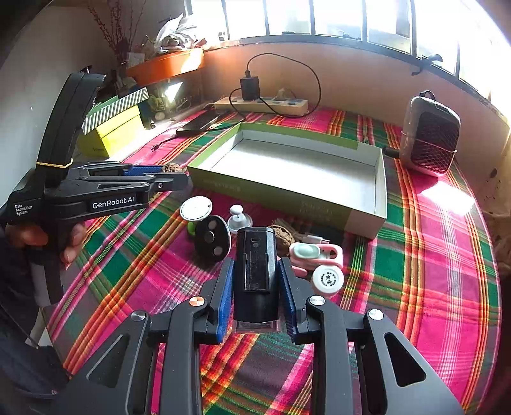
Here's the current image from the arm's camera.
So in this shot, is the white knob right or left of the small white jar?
Left
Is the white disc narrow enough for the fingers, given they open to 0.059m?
Yes
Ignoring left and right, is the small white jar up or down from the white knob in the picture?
Down
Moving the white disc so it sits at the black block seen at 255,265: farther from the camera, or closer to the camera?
Closer
